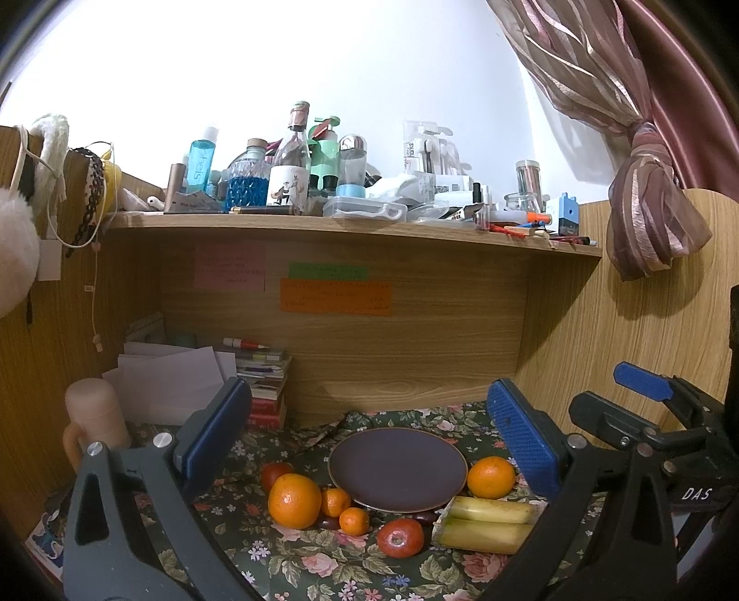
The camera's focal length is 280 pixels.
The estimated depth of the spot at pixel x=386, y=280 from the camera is 533 mm.
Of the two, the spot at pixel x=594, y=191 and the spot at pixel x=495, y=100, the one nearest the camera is the spot at pixel x=594, y=191.
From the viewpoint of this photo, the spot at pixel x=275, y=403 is 424 mm away.
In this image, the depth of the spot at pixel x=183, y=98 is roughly 421 mm.
